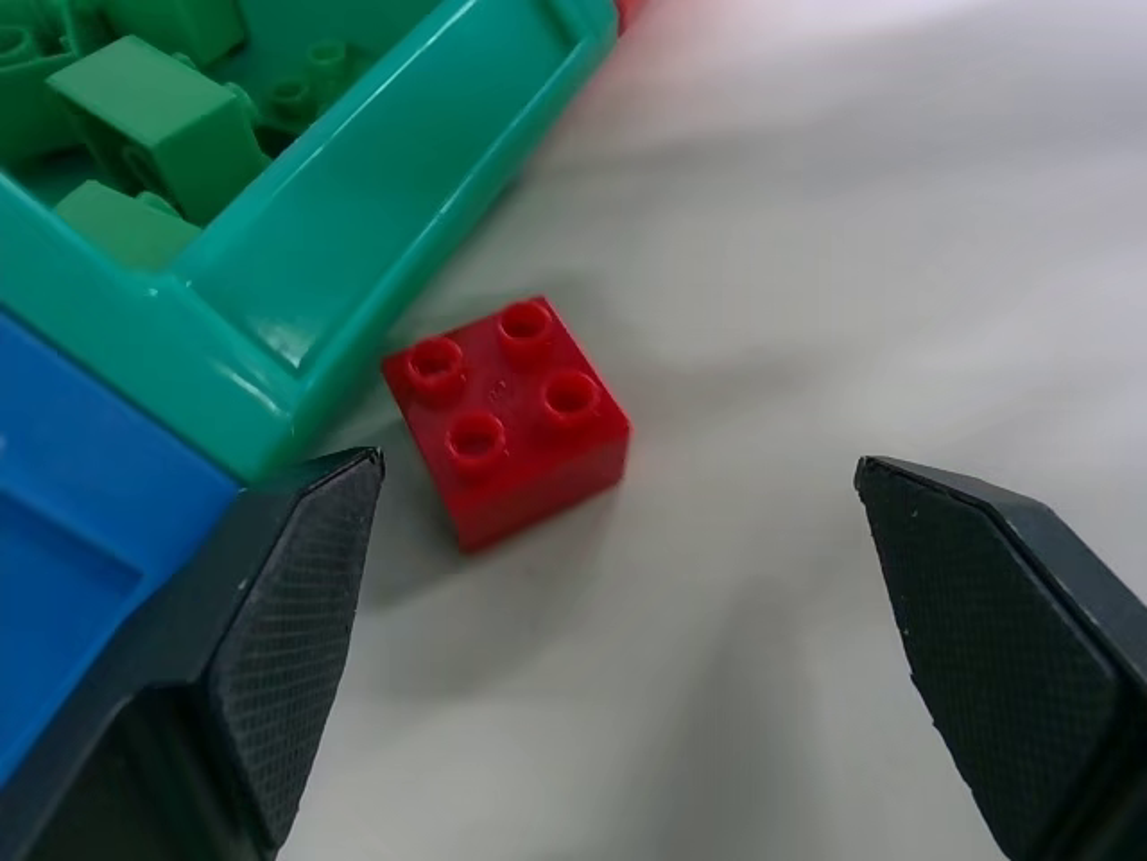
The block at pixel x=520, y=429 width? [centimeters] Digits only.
3.0
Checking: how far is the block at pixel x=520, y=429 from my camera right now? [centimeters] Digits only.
11.3
